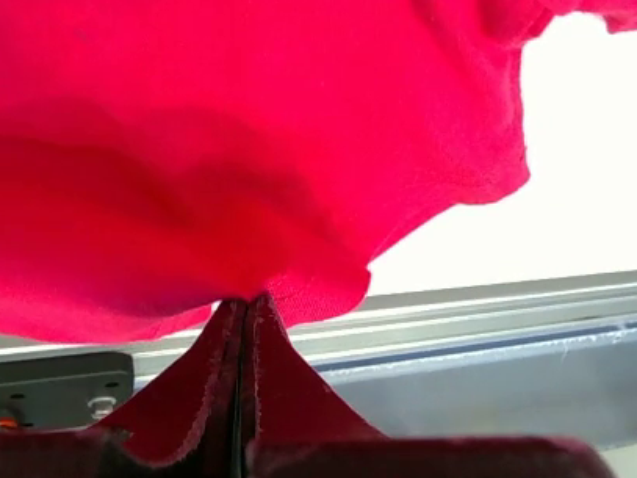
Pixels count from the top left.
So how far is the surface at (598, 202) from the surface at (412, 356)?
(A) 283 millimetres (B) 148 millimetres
B
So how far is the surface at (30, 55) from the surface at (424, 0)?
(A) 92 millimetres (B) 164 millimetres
A
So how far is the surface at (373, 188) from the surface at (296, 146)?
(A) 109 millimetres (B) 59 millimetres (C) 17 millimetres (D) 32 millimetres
D
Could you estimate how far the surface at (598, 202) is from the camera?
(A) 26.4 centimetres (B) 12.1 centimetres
A
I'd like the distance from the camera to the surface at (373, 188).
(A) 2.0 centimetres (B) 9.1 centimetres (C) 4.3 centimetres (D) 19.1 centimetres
D
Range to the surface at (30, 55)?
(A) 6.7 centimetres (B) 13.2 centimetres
B
